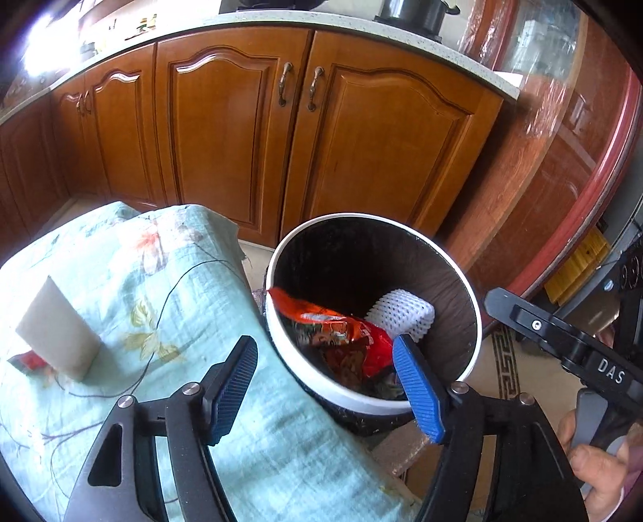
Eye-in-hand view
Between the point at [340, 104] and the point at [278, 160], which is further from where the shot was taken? The point at [278, 160] is further.
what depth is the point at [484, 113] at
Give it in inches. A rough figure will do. It's 16 inches away.
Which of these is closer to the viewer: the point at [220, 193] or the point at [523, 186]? Closer: the point at [523, 186]
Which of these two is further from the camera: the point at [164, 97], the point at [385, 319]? That would be the point at [164, 97].
